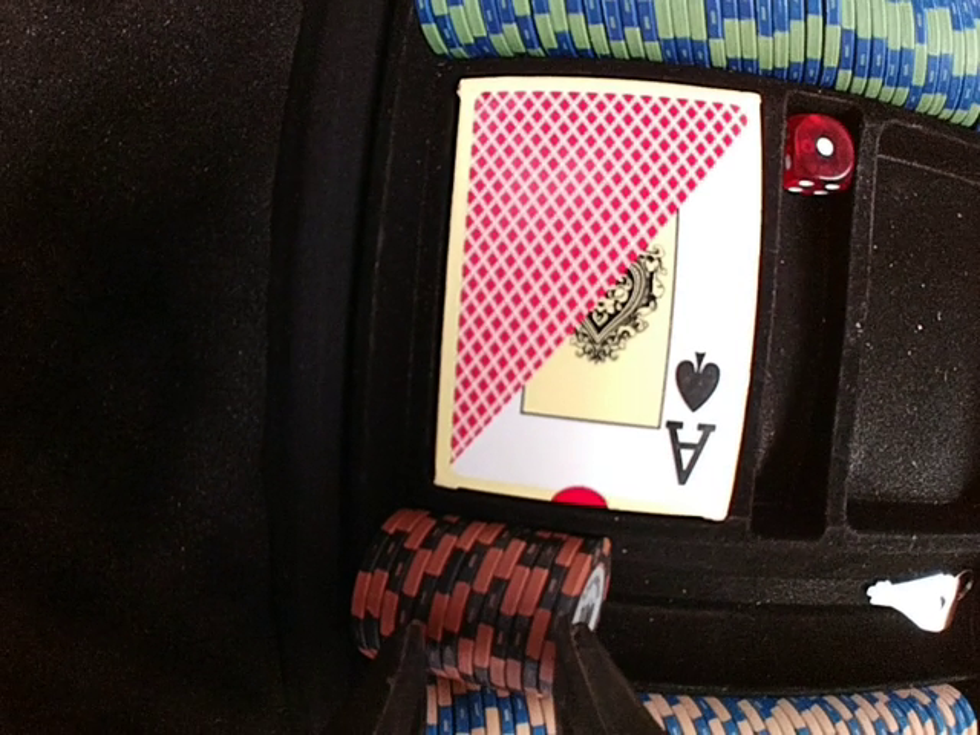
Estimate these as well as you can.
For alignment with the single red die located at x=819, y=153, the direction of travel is right.
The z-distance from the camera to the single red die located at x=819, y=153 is 9.2 centimetres.
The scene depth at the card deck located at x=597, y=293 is 10.1 centimetres.
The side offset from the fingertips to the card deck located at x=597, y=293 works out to 2.1 centimetres right.
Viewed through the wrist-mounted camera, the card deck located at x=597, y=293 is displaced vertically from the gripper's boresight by 5.9 centimetres up.
